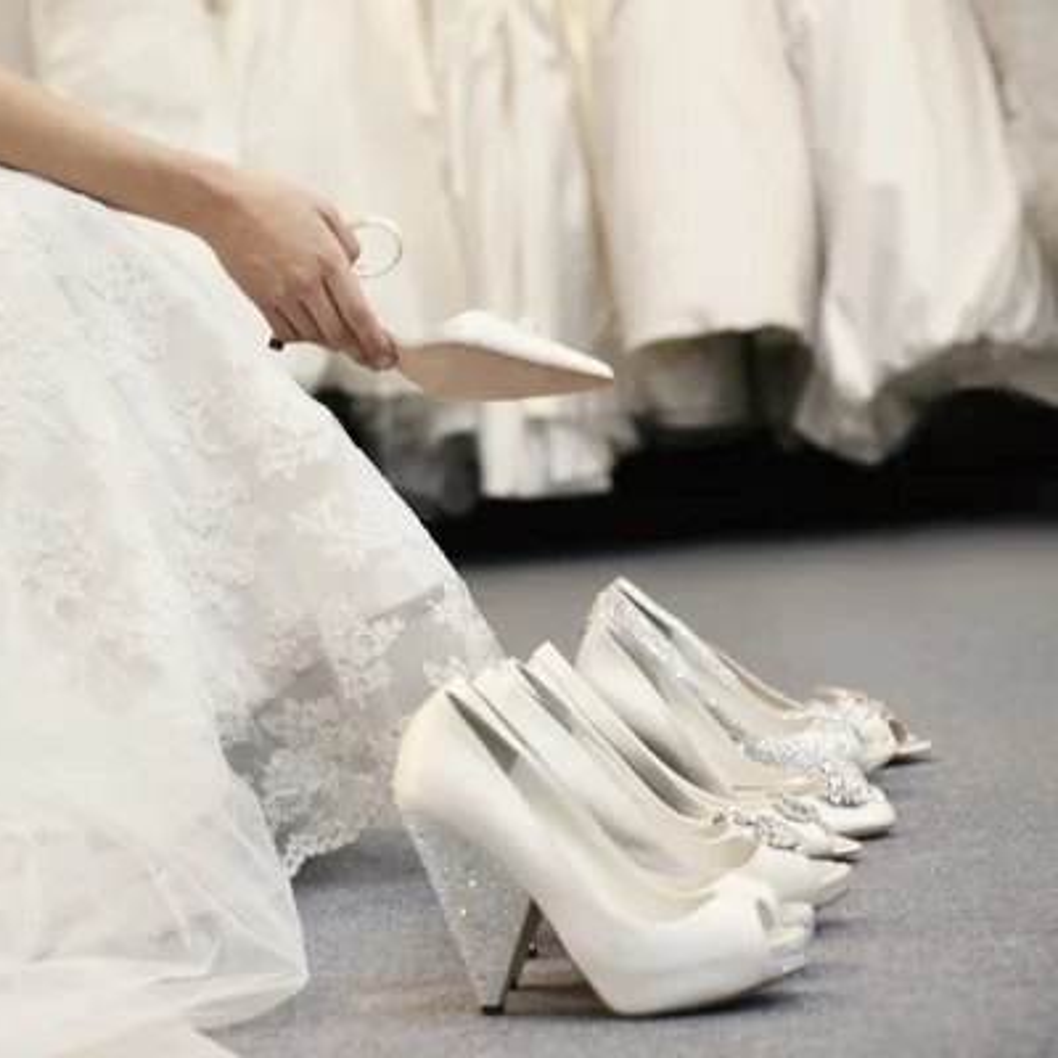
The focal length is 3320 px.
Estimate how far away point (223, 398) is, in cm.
199.3
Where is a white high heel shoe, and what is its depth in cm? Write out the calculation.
Location: (569, 882)
Endpoints: (400, 765), (744, 993)
Size in pixels = √((744 − 400)² + (993 − 765)²) = 413 px
Real size ≈ 21.0 cm
Distance = focal length × real size ÷ size in pixels = 3320 × 21.0 ÷ 413 = 168.8 cm
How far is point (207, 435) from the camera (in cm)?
199.2
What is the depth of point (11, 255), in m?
1.932
